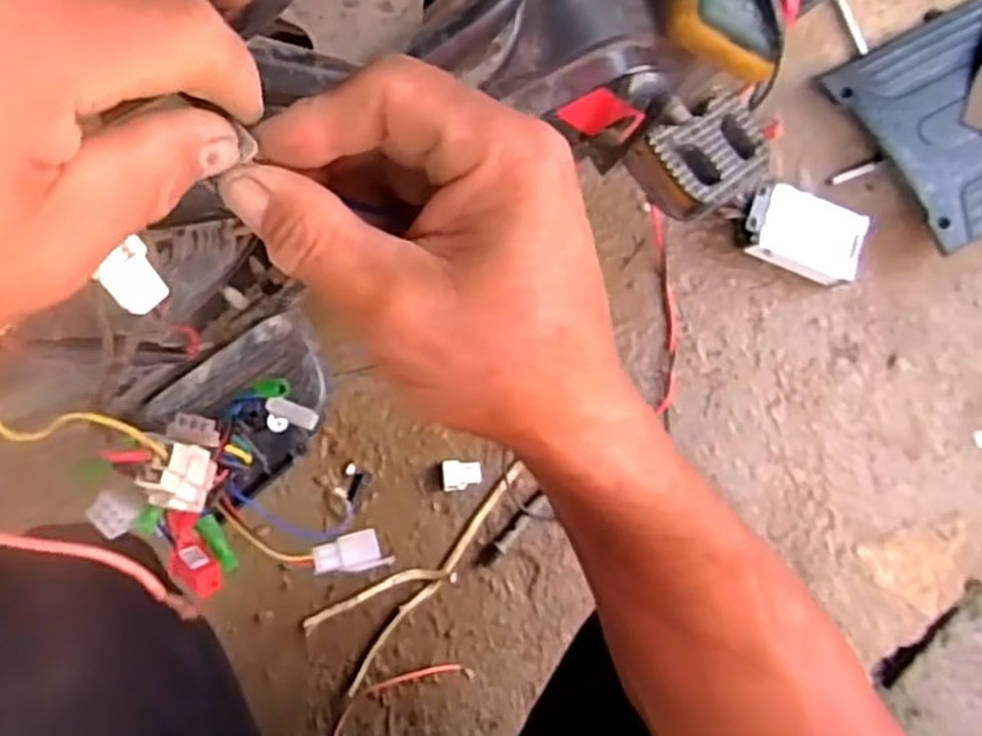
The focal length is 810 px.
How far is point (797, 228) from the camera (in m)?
0.777
